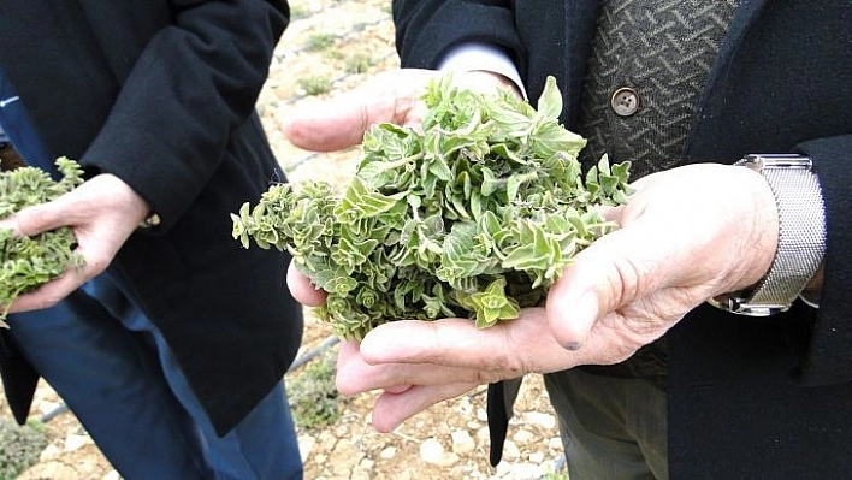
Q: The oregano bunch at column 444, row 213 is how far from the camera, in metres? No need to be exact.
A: About 0.52 metres.
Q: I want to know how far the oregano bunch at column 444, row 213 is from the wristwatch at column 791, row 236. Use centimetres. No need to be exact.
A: approx 15 centimetres
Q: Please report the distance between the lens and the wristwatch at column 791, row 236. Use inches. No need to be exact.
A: That's 19 inches.
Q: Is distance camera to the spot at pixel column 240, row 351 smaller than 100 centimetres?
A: yes
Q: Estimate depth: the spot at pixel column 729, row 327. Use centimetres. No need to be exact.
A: Roughly 55 centimetres.
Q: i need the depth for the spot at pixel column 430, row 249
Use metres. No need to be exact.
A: The depth is 0.50 metres.
